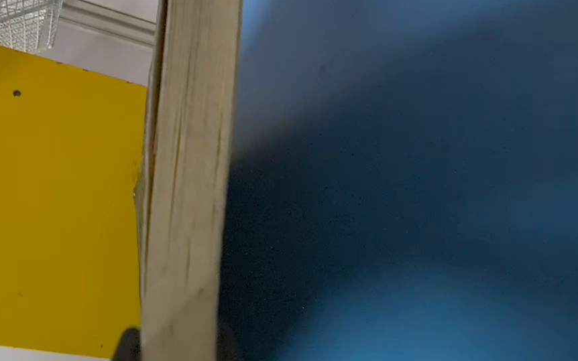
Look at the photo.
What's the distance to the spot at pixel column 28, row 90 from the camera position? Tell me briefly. The spot at pixel column 28, row 90 sits about 12.4in away.
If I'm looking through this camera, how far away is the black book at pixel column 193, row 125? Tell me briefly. Around 3.3in.
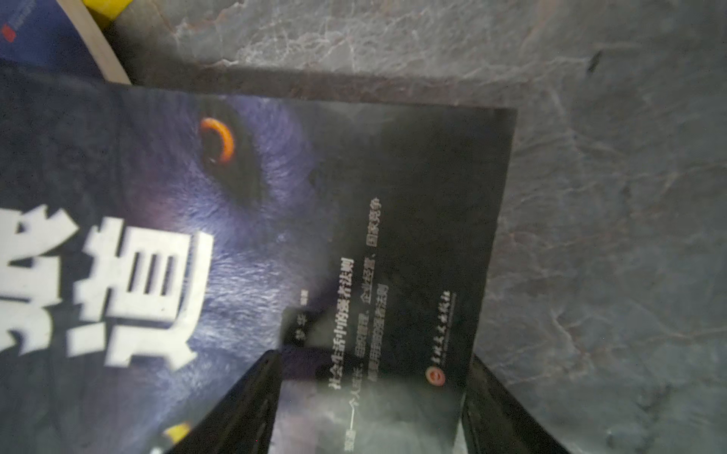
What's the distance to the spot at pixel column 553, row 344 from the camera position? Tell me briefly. The spot at pixel column 553, row 344 sits about 3.4in away.
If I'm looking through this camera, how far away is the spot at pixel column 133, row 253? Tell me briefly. Around 4.2in.
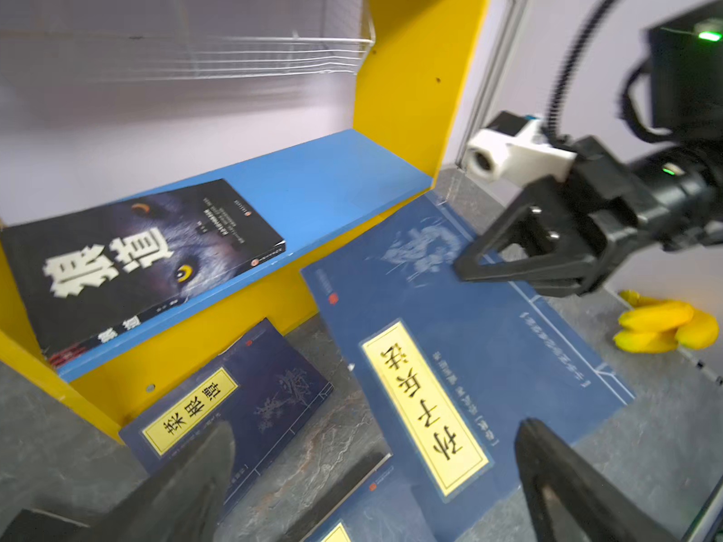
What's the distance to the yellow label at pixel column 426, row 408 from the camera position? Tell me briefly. The yellow label at pixel column 426, row 408 sits about 7.2in away.
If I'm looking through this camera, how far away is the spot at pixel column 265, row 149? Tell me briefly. Around 23.9in.
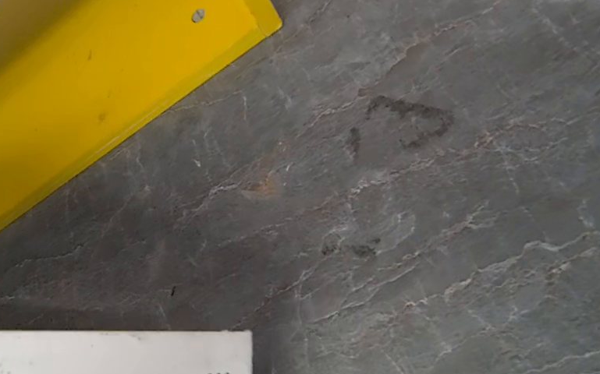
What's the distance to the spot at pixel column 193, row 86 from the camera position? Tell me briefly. The spot at pixel column 193, row 86 sits about 13.3in away.
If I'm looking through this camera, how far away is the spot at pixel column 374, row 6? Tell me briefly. Around 12.5in.
